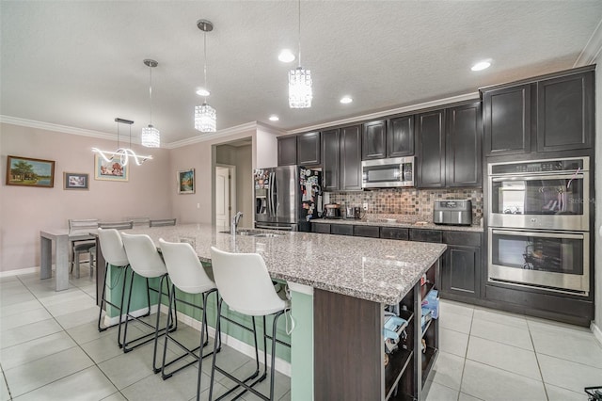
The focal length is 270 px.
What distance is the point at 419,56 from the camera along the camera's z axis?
258cm

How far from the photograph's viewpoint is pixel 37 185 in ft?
14.9

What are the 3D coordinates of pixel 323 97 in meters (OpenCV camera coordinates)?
(0.29, -1.36, 3.59)

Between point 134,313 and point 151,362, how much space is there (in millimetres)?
928

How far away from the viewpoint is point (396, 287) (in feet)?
3.40

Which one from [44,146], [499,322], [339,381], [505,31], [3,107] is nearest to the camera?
[339,381]

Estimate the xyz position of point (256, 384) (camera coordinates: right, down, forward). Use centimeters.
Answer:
(-29, 120, 178)

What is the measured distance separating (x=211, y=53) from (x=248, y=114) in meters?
1.76

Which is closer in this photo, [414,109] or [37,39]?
[37,39]

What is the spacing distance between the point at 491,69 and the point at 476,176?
45.5 inches

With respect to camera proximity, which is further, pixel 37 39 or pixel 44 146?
pixel 44 146

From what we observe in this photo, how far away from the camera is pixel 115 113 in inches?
164

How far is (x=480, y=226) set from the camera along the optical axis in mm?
3277

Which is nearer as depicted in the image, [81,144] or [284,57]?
[284,57]

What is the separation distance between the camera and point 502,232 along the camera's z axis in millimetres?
2869

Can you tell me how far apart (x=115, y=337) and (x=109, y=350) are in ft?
0.83

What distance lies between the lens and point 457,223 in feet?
10.6

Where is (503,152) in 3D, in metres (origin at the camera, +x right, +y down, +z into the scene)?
(2.15, -0.51, 2.88)

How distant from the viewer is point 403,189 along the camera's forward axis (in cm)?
407

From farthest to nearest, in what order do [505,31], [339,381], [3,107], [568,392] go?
[3,107] > [505,31] > [568,392] > [339,381]

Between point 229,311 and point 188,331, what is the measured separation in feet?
2.03

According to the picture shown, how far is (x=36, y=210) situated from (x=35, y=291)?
1626 mm

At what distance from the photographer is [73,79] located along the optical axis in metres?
3.01
